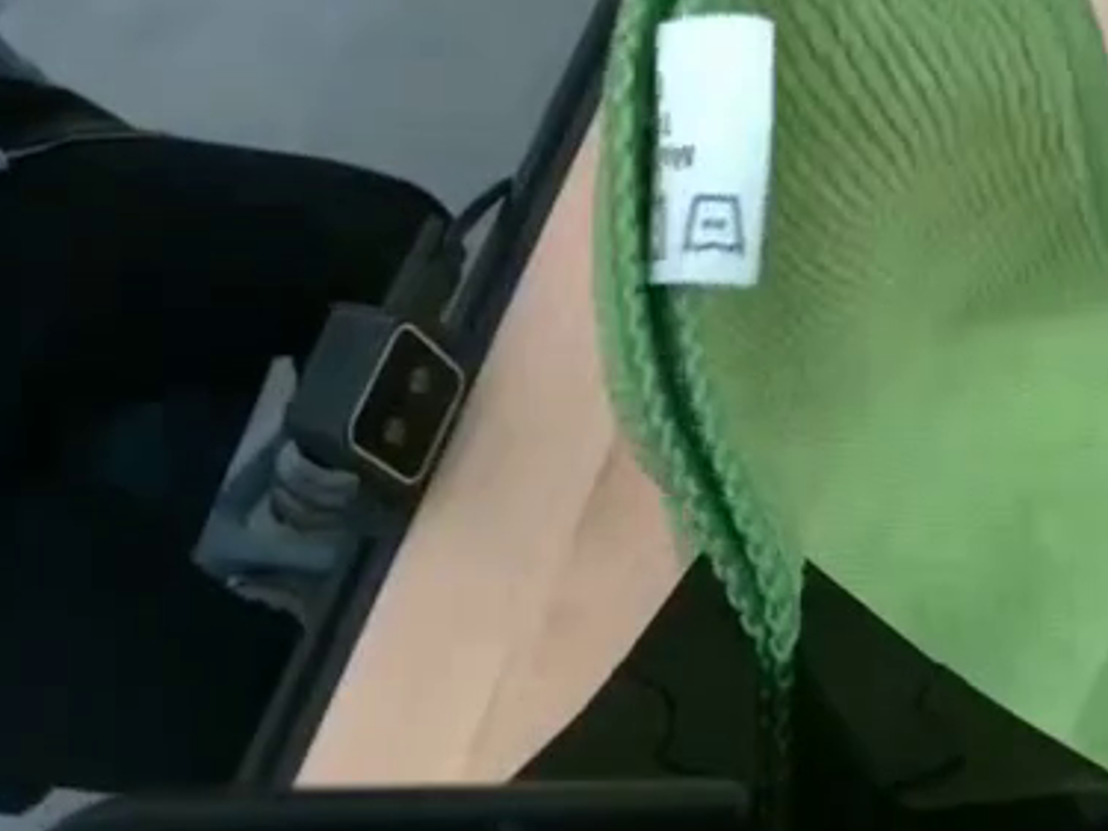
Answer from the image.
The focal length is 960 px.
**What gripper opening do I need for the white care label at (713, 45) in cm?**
1.0 centimetres.

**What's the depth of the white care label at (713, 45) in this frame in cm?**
8.8 centimetres.

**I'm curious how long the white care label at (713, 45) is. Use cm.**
2.5 centimetres.

